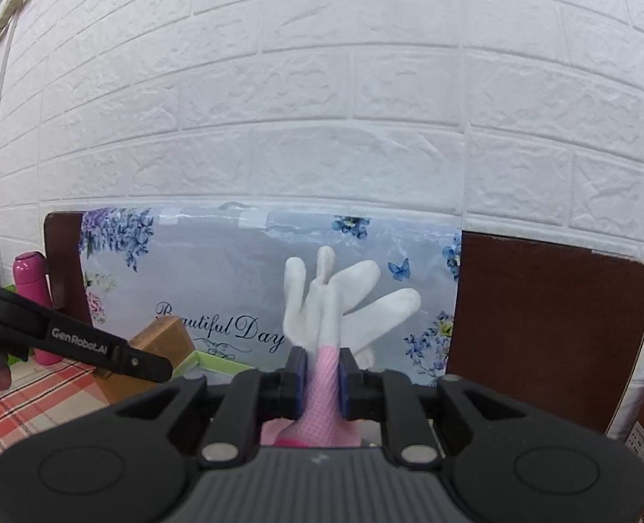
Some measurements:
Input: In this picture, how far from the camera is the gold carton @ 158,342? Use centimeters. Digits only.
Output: 21.7
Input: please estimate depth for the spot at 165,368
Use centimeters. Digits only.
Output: 18.3
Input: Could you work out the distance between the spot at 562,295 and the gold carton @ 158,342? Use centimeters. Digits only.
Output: 32.5
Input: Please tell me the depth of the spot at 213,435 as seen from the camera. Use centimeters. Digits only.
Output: 6.0
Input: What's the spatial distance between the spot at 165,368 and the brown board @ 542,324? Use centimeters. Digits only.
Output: 29.4
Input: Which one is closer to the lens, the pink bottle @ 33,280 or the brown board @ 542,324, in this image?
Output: brown board
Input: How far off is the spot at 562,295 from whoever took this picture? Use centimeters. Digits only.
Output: 23.8
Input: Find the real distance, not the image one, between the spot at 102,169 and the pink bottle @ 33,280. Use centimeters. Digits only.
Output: 23.0
